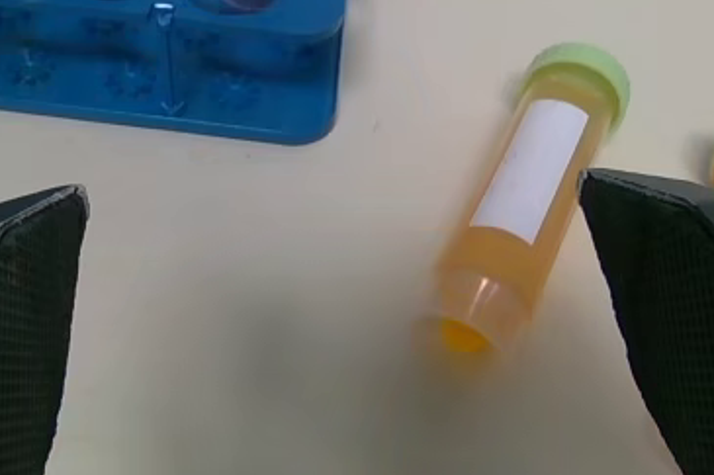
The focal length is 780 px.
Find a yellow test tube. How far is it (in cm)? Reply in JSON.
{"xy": [497, 262], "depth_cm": 20.1}
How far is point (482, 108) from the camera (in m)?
0.28
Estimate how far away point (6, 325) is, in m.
0.07
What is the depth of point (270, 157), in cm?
25.5
